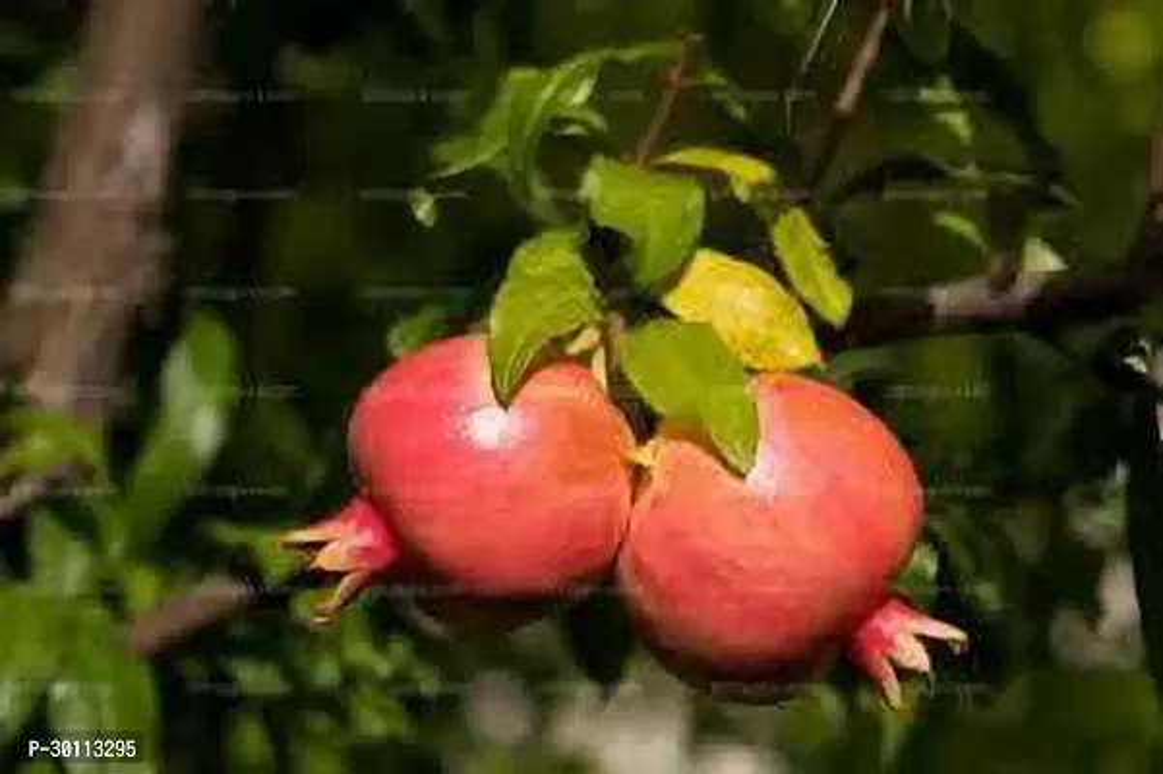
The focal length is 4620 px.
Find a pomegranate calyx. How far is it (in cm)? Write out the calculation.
Location: (898, 645)
Edges: (856, 664), (947, 624)
Span in the image = sqrt((947 - 856)**2 + (664 - 624)**2) = 99 px
Actual span ~ 2.6 cm
Depth = focal length * actual span / span in the image = 4620 * 2.6 / 99 = 121.3 cm
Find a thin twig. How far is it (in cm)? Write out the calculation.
Location: (666, 99)
Edges: (639, 163), (695, 35)
Span in the image = sqrt((695 - 639)**2 + (163 - 35)**2) = 140 px
Actual span ~ 3.8 cm
Depth = focal length * actual span / span in the image = 4620 * 3.8 / 140 = 125.4 cm
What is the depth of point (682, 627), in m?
1.184
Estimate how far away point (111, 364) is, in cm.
158.3
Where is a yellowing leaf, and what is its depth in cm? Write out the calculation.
Location: (744, 312)
Edges: (684, 271), (821, 360)
Span in the image = sqrt((821 - 684)**2 + (360 - 271)**2) = 163 px
Actual span ~ 4.3 cm
Depth = focal length * actual span / span in the image = 4620 * 4.3 / 163 = 121.9 cm
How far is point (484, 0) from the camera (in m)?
1.721
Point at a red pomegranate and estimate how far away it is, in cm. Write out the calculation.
Location: (477, 486)
Edges: (283, 536), (631, 447)
Span in the image = sqrt((631 - 283)**2 + (536 - 447)**2) = 359 px
Actual span ~ 9.2 cm
Depth = focal length * actual span / span in the image = 4620 * 9.2 / 359 = 118.4 cm
